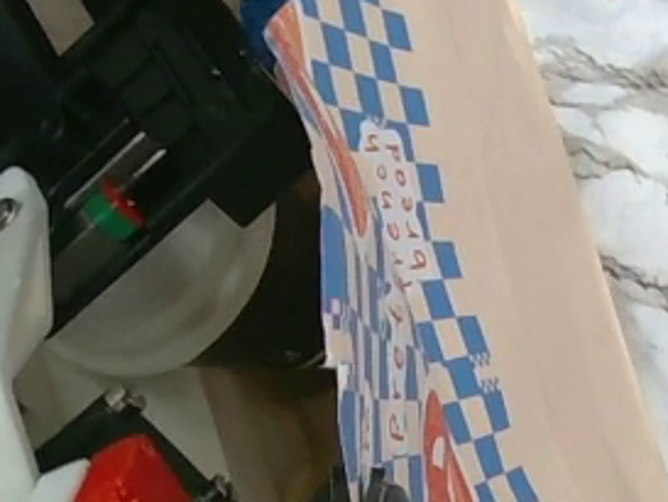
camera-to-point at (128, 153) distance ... 16.4 cm
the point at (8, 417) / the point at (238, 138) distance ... 6.3 cm
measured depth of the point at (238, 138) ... 16.3 cm
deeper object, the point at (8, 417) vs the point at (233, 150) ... The point at (233, 150)
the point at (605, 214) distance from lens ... 44.5 cm
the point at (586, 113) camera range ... 46.1 cm
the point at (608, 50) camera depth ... 47.0 cm
